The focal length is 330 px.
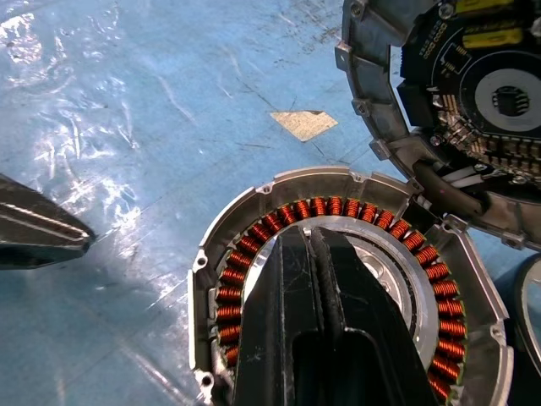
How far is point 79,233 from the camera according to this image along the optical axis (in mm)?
97

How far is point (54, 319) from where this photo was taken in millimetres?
131

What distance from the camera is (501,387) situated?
8.9cm

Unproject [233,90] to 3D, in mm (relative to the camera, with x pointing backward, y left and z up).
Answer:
(-200, 21, 69)

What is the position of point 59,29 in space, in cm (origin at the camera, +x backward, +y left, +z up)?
(-23.8, 15.2, 12.8)

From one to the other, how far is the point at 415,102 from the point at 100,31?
0.767 feet

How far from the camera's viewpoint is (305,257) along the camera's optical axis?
0.08 m

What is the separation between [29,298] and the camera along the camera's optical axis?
0.445 feet

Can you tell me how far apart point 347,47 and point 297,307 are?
0.08m

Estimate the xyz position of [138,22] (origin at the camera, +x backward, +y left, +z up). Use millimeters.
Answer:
(-240, 95, 134)

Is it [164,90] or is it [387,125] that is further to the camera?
[164,90]

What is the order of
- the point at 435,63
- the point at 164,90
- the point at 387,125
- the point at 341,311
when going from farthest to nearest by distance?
the point at 164,90 → the point at 387,125 → the point at 435,63 → the point at 341,311

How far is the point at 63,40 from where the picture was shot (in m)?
0.23

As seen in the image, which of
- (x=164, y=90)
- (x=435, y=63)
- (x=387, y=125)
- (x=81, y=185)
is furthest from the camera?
(x=164, y=90)

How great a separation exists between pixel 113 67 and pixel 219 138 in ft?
0.32

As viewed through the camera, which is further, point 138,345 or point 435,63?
point 138,345

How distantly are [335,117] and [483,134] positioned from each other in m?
0.10

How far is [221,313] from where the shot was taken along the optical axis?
106 millimetres

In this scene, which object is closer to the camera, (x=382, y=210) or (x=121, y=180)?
(x=382, y=210)

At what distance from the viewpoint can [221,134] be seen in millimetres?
182

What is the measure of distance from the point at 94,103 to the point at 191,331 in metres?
0.16

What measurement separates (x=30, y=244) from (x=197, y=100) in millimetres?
130

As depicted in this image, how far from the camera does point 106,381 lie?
12.0 cm
